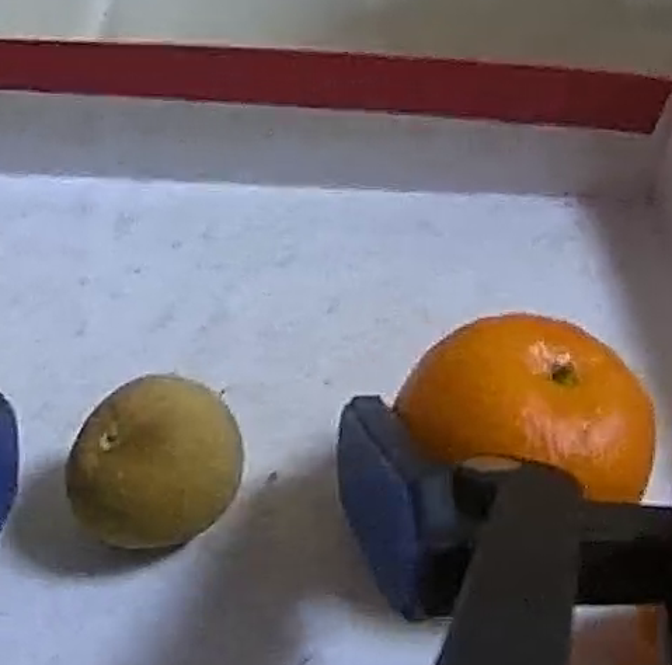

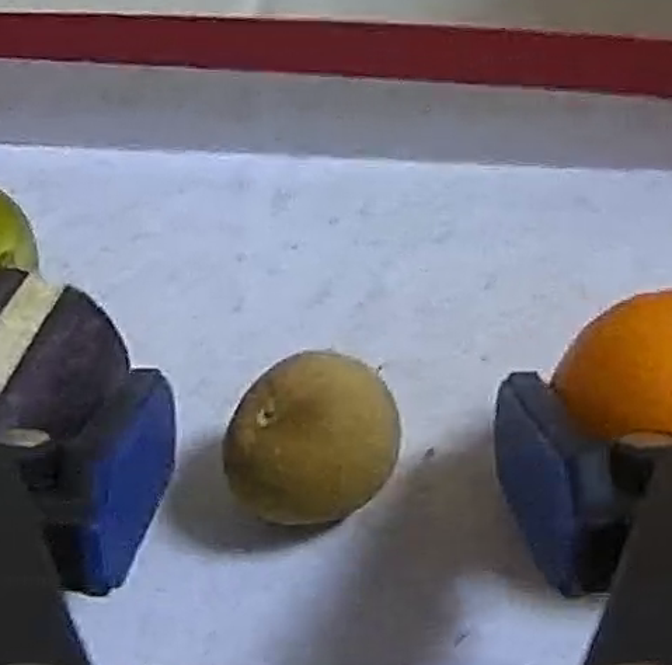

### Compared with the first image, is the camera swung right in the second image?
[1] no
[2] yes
[1] no

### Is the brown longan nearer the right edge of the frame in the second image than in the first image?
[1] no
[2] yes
[2] yes

